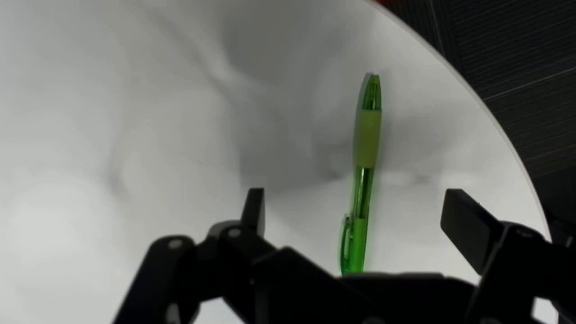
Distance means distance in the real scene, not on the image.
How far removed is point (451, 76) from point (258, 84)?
10.3 centimetres

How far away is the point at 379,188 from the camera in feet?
0.657

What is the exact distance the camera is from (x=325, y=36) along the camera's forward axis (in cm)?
16.7

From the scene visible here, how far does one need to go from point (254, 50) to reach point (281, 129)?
0.045 meters

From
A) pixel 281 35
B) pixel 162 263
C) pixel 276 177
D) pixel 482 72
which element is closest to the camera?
pixel 162 263

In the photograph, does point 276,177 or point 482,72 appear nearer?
point 276,177

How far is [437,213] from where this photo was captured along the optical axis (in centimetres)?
20.6

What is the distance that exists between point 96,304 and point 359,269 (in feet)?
0.623

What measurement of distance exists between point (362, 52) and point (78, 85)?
0.154m

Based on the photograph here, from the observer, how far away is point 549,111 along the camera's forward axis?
99.0 cm

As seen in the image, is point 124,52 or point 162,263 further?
point 124,52

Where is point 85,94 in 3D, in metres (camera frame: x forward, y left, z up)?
(0.182, 0.113, 0.038)

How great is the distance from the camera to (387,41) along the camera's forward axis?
0.550 feet

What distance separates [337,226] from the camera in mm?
209

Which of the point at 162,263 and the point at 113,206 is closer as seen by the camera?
the point at 162,263

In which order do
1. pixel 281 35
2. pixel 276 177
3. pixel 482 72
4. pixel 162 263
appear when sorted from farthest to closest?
pixel 482 72 > pixel 276 177 > pixel 281 35 > pixel 162 263

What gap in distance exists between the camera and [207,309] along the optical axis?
0.235m

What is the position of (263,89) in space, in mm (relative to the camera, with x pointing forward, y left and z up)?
(178, 15, 40)

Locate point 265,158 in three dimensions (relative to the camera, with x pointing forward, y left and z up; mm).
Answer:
(193, 15, 3)

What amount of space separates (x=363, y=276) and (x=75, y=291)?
0.227 m

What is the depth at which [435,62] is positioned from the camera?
0.173 meters

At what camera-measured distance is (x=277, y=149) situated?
0.191m

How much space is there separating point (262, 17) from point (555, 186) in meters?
1.286
